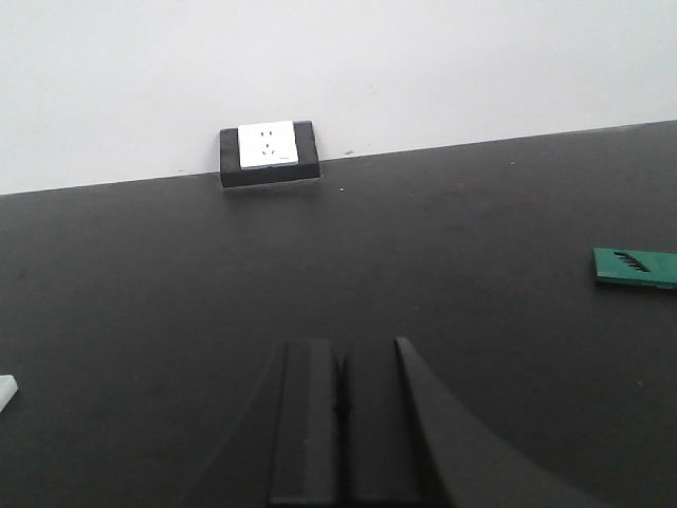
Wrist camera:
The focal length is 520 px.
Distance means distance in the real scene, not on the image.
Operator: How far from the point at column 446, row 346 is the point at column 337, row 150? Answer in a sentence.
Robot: That's roughly 0.558 metres.
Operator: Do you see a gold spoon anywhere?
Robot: Nope.
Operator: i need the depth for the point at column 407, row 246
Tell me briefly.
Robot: Estimated at 0.514 metres.
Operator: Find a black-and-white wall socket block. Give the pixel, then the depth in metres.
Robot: column 270, row 148, 0.763 metres
